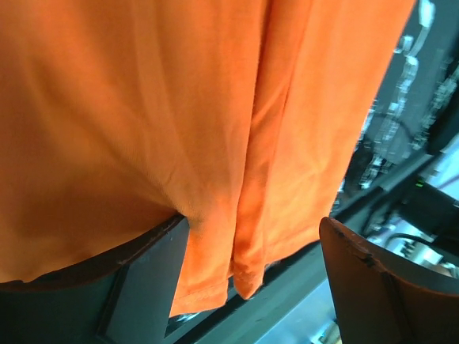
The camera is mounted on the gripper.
Input: How far off are the gripper fingertips from the orange t-shirt at pixel (x=158, y=111)?
Output: 6.8cm
